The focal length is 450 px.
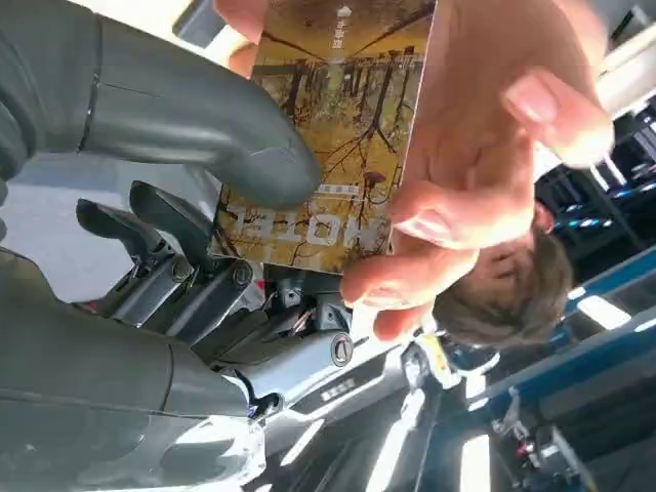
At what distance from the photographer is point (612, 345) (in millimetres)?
3416

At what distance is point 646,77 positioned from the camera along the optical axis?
2.453m

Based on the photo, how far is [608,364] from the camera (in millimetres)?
3477

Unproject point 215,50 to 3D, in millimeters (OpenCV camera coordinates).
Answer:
(-144, -250, 562)

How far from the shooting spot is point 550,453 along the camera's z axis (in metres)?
1.947

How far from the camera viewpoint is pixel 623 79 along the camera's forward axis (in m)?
2.495

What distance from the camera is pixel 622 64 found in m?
2.442

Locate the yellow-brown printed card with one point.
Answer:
[339,112]

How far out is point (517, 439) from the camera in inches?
82.66

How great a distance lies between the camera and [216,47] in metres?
0.556
